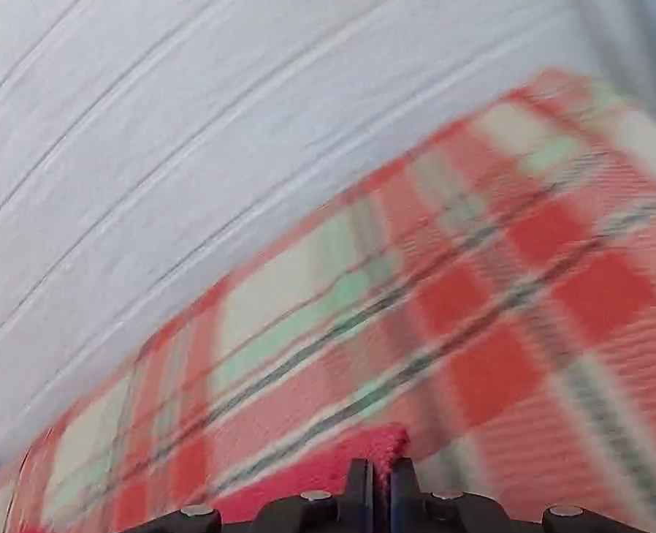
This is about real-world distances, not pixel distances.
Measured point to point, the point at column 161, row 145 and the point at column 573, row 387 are 37.2 cm apart.
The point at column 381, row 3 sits 38.8 cm from the camera.
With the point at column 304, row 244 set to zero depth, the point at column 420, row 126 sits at 7.4 cm.
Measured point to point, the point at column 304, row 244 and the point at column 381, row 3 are 19.9 cm apart.
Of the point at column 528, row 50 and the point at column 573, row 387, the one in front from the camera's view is the point at column 573, row 387.
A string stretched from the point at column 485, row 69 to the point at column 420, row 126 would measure 7.3 cm.
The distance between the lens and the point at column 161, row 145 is 42.8 cm.
